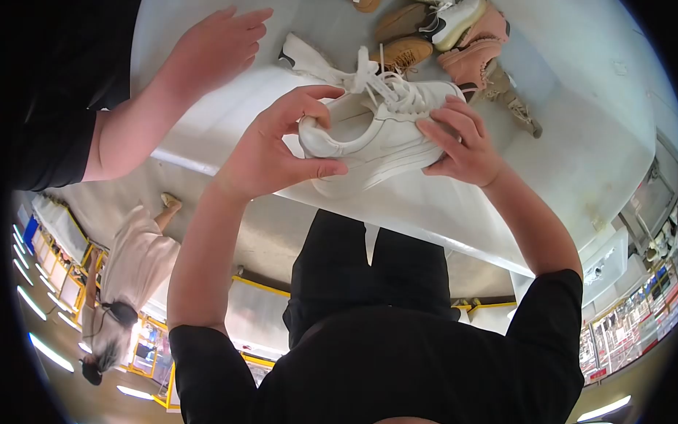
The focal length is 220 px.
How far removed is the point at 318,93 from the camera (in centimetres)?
22.3

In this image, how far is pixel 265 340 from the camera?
6.435ft

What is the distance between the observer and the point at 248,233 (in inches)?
70.48

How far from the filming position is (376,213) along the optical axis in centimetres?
40.2

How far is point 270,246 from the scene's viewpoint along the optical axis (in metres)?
1.860

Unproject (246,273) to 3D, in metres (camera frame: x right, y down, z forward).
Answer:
(-0.984, 0.638, 2.162)

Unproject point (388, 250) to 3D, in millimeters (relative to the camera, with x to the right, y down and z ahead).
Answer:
(136, 105, 595)

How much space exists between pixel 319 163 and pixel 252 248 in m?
1.908

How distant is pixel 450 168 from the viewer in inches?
11.47

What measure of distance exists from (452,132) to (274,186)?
0.758ft

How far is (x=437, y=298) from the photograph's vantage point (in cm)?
48.5

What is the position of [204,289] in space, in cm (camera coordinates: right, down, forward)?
(-17.7, 9.8, 24.0)

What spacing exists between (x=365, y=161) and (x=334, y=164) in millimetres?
46

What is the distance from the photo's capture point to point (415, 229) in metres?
0.412

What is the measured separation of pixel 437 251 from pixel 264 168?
0.493m

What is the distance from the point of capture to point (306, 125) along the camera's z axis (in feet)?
0.665
